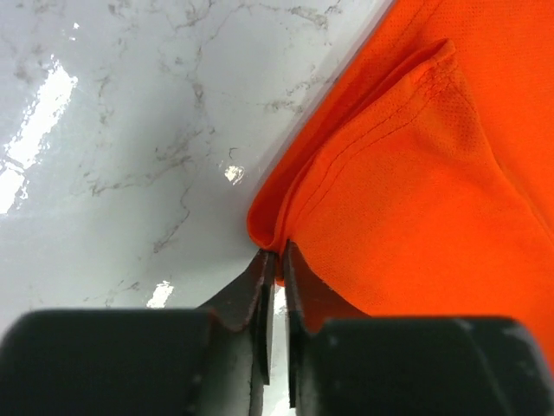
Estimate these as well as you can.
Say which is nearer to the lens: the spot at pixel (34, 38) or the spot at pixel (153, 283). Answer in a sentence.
Of the spot at pixel (34, 38) and the spot at pixel (153, 283), nearest the camera position is the spot at pixel (34, 38).
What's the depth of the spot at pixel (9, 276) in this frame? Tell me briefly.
The spot at pixel (9, 276) sits 116 mm from the camera.
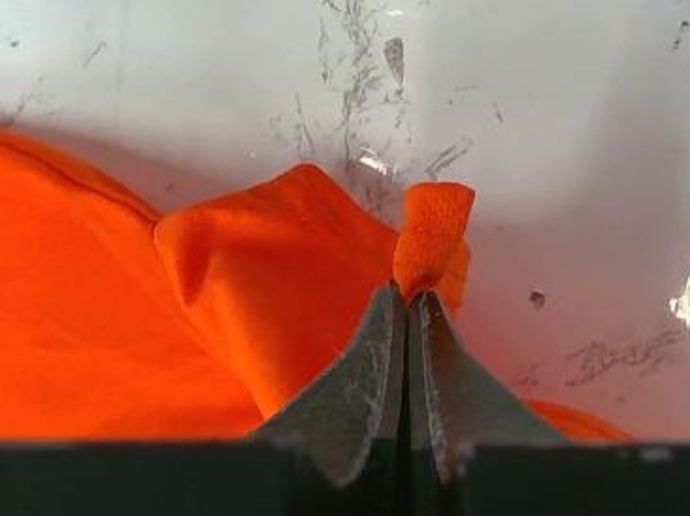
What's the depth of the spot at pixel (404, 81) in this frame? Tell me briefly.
The spot at pixel (404, 81) sits 249 mm from the camera.
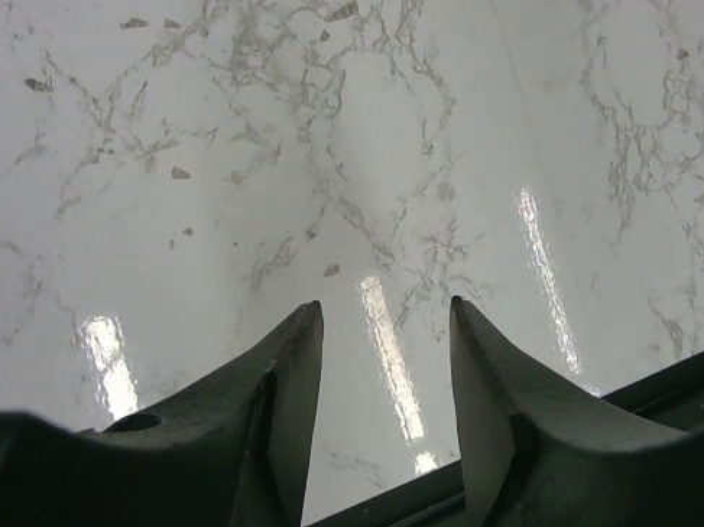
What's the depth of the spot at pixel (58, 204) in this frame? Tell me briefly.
The spot at pixel (58, 204) sits 314 mm from the camera.
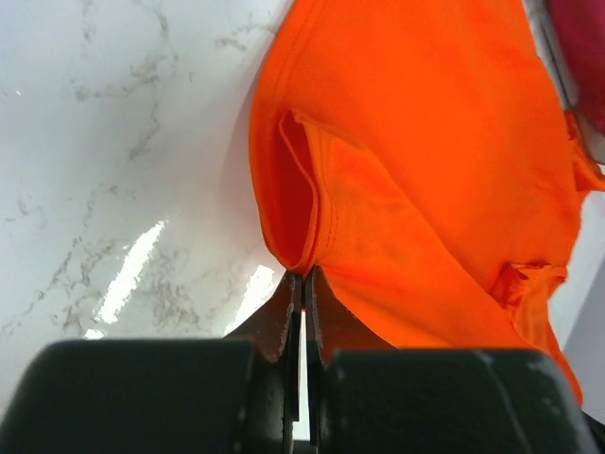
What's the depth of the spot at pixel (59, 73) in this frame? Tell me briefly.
The spot at pixel (59, 73) sits 149 mm from the camera.
